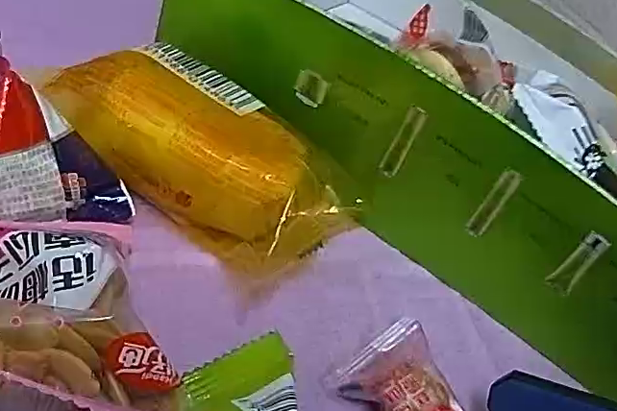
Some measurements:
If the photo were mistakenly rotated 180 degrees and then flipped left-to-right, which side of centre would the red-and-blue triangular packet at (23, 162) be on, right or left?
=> left
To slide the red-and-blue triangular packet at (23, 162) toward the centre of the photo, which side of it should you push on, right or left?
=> left
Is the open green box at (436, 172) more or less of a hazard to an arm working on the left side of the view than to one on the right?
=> less
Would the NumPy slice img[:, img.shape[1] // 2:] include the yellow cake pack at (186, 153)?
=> no
